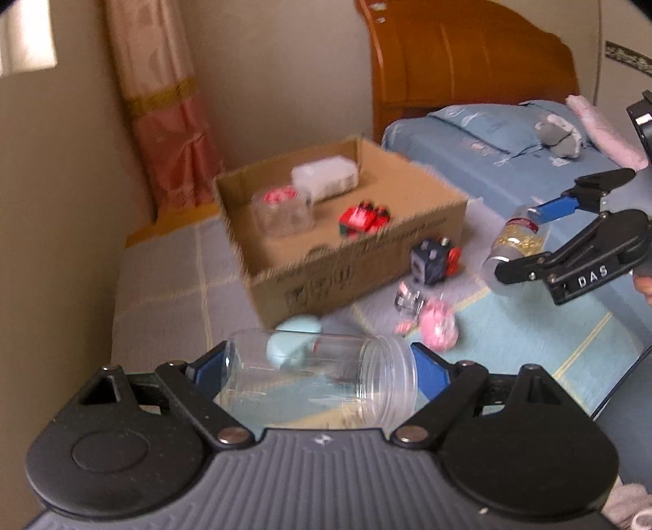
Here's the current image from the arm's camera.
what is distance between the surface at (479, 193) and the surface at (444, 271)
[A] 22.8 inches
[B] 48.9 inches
A
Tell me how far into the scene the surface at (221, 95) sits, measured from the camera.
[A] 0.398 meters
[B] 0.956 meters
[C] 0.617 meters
B
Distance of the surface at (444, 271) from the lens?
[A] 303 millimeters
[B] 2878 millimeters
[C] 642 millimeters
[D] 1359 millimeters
A
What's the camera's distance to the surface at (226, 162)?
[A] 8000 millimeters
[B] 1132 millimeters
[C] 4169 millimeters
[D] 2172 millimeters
B
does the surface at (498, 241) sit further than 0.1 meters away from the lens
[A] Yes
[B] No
A
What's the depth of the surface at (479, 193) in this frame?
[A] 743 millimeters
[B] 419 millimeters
A
